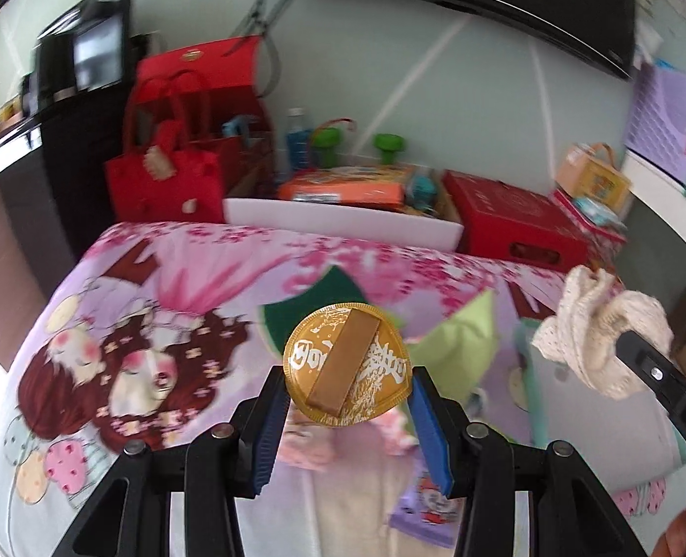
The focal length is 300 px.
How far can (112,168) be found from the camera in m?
0.45

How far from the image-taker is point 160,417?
226mm

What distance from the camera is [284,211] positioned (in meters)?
0.50

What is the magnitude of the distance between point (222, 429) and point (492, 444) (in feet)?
0.26

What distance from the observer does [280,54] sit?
57.1 centimetres

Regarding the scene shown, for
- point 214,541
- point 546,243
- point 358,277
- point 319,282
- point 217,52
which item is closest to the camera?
point 214,541

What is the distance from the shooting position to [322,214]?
496 millimetres

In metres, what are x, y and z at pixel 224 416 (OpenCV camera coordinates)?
(-0.108, 0.123, 0.237)

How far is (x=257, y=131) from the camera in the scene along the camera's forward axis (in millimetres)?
673

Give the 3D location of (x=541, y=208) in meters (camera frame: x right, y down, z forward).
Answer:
(0.496, -0.184, 0.626)

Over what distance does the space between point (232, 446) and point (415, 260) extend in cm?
41.3

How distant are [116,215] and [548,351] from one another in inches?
30.11

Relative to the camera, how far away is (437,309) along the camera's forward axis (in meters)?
0.38

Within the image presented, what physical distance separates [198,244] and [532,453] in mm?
476

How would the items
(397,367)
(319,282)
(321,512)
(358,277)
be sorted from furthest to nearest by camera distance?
(358,277)
(319,282)
(321,512)
(397,367)

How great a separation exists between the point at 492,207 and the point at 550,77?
1.467ft

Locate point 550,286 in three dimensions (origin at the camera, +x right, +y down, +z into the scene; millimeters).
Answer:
(361, 8, 438)

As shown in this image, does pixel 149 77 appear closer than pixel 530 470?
No

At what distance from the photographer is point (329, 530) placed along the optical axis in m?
0.17

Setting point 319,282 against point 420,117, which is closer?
point 319,282

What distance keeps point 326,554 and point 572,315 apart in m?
0.24

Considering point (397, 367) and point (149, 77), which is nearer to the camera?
point (397, 367)

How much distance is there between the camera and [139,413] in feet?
0.73
